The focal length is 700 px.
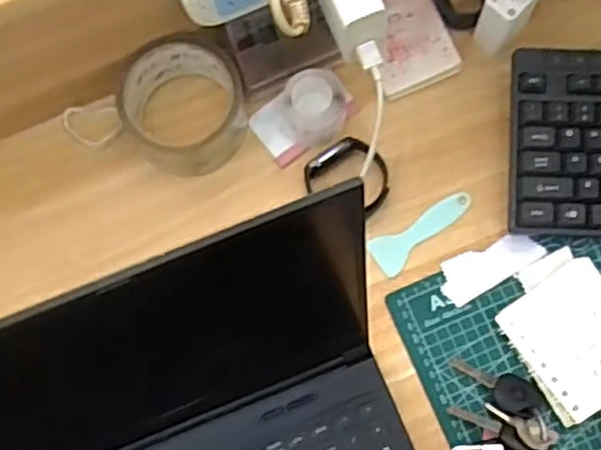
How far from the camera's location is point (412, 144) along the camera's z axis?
0.570m

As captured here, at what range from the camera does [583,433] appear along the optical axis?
0.496 m

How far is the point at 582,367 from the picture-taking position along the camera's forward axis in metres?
0.503

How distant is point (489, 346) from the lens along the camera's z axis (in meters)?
0.519

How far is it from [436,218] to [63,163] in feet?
0.969

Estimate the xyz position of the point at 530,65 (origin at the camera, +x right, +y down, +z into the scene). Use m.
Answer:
(0.173, -0.116, 0.549)

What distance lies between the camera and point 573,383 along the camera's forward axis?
19.55 inches

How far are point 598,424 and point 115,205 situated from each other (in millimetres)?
403

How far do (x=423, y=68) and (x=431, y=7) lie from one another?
0.050m

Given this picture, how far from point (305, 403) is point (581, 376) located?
8.01 inches

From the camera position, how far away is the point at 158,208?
562 millimetres

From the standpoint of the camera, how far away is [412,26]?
0.588 metres

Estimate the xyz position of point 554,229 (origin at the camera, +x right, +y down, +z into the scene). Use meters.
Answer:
(0.190, 0.005, 0.524)

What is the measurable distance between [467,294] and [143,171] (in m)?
0.271

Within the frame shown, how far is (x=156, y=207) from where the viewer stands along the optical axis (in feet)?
1.845

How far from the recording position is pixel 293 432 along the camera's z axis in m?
0.491

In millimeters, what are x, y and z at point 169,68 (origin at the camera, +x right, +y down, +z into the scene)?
(-99, -116, 568)
